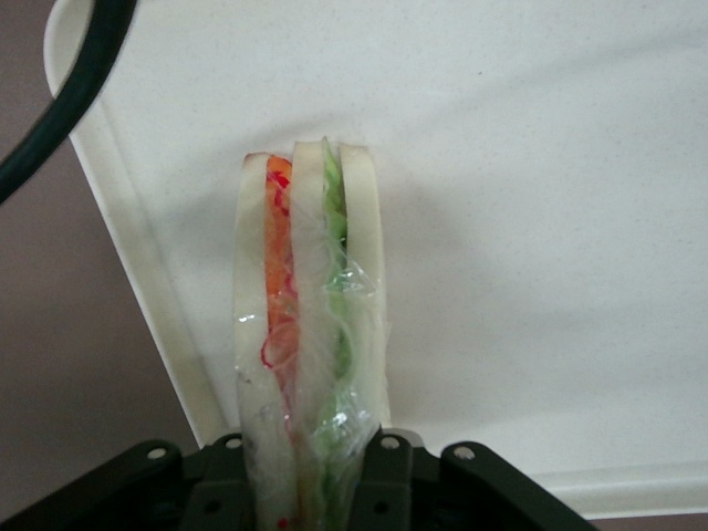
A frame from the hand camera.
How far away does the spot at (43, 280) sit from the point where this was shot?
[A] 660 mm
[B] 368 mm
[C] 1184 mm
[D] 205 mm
[D] 205 mm
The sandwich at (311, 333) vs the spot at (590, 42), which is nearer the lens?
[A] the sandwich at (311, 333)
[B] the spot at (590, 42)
[A] the sandwich at (311, 333)
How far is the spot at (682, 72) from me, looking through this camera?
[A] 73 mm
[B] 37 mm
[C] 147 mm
[C] 147 mm
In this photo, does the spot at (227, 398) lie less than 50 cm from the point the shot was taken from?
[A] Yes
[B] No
[A] Yes
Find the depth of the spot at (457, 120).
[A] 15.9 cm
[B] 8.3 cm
[A] 15.9 cm
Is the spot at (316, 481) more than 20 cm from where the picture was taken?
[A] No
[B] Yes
[A] No
